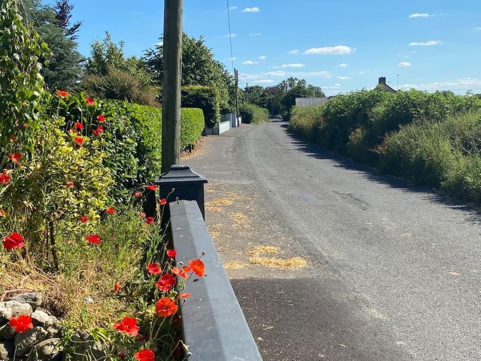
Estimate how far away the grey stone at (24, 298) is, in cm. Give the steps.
Edges: (15, 295), (40, 305)
True size: about 14.7 cm
Size in pixels = sqrt((40 - 15)^2 + (305 - 295)^2) = 27 px
Focal length: about 460 px
Depth = focal length * true size / size in pixels = 460 * 14.7 / 27 = 250.4 cm
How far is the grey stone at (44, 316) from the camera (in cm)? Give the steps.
Edges: (30, 315), (58, 320)
True size: about 15.2 cm
Size in pixels = sqrt((58 - 30)^2 + (320 - 315)^2) = 28 px
Depth = focal length * true size / size in pixels = 460 * 15.2 / 28 = 249.7 cm
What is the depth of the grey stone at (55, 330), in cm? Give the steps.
Edges: (46, 330), (61, 330)
True size: about 8.1 cm
Size in pixels = 61 - 46 = 15 px
Depth = focal length * true size / size in pixels = 460 * 8.1 / 15 = 248.4 cm
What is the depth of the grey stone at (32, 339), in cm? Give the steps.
Edges: (16, 355), (46, 330)
True size: about 19.8 cm
Size in pixels = sqrt((46 - 16)^2 + (355 - 330)^2) = 39 px
Depth = focal length * true size / size in pixels = 460 * 19.8 / 39 = 233.5 cm
